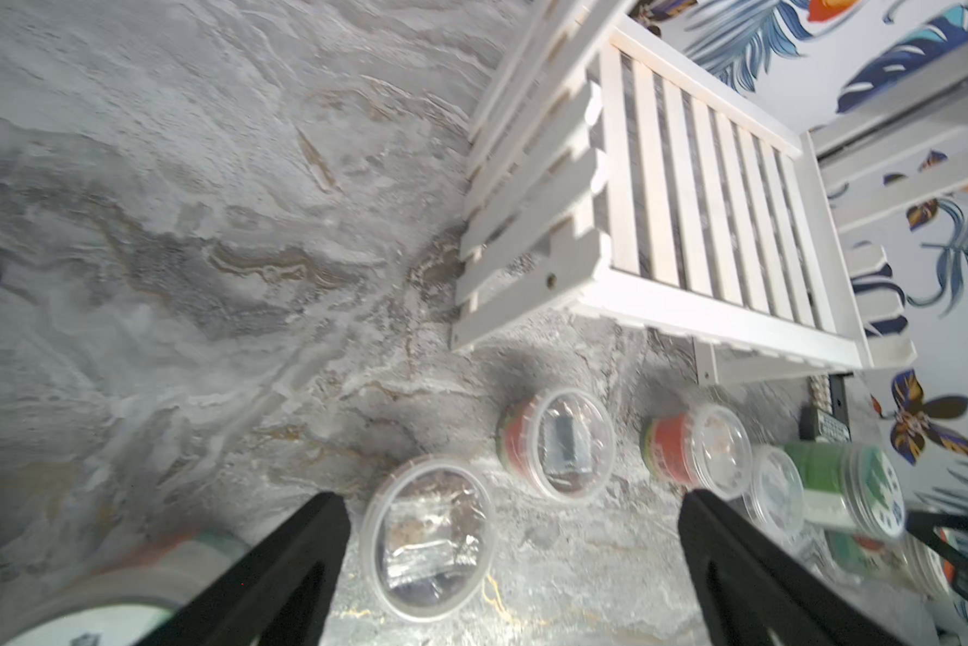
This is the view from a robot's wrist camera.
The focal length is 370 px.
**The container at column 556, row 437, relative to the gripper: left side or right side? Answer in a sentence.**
The container at column 556, row 437 lies to the gripper's right.

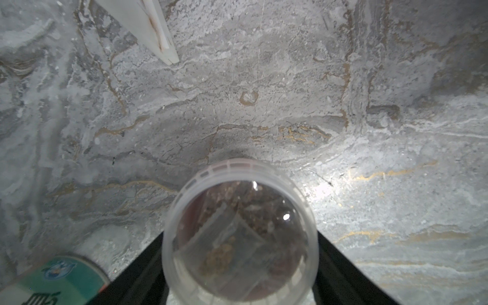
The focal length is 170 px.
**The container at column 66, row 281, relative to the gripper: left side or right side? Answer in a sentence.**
The container at column 66, row 281 lies to the gripper's left.

